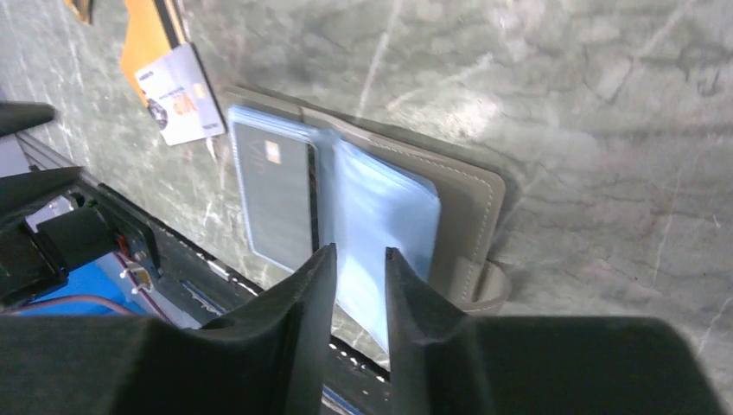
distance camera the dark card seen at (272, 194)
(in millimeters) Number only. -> 202
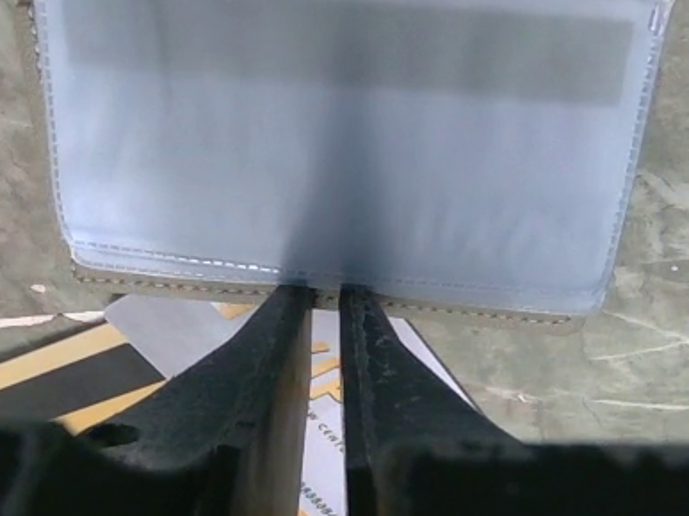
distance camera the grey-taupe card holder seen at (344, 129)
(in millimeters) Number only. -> 120
